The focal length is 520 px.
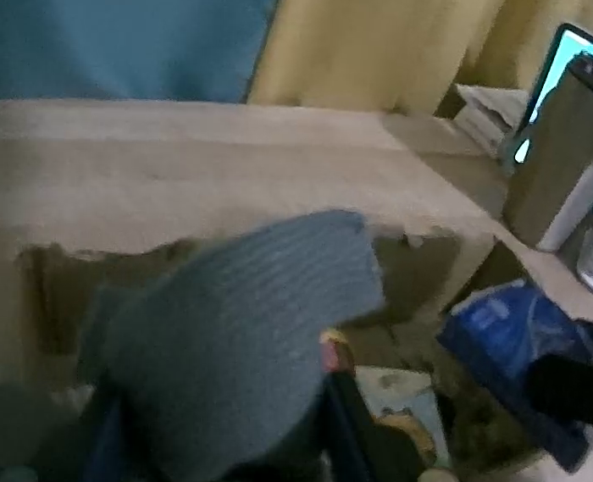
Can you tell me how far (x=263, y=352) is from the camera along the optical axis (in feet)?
0.338

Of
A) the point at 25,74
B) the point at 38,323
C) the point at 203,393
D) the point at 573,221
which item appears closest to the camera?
the point at 203,393

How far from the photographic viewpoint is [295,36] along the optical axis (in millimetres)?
438

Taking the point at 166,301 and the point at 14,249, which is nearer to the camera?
the point at 166,301

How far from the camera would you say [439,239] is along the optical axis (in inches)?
10.66

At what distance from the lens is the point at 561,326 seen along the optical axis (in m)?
0.180

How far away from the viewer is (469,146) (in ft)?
1.804

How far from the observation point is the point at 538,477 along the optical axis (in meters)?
0.255

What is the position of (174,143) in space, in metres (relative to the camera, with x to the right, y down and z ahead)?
(-0.094, -0.077, 0.395)

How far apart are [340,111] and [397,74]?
0.072 metres

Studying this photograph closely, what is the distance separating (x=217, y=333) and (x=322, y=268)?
0.102ft

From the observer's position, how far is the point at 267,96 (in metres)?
0.483

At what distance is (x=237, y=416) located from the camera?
0.099m

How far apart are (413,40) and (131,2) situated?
10.53 inches

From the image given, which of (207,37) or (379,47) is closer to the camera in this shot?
(207,37)

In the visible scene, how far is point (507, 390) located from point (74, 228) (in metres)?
0.252

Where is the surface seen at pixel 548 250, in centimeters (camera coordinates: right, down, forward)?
(22.8, 0.7, 43.1)

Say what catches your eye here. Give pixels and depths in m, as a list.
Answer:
- grey sock (228,351): 0.100 m
- pack (516,343): 0.166 m
- open cardboard box (414,271): 0.280 m
